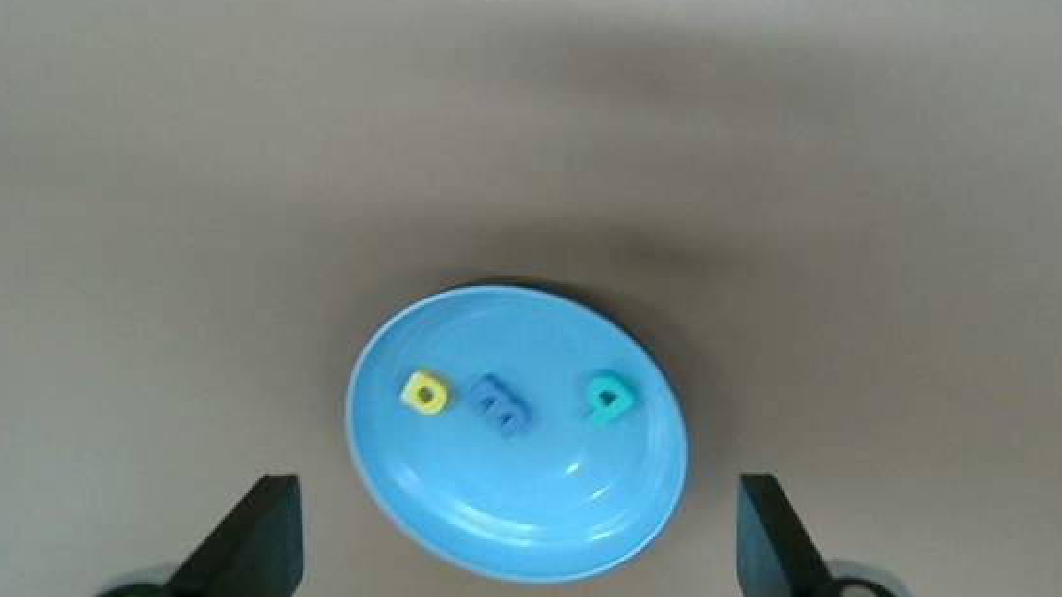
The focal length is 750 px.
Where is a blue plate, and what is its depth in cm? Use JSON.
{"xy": [517, 436], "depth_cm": 44.7}
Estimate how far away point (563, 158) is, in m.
0.39
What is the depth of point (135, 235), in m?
0.45
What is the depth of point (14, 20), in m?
0.42
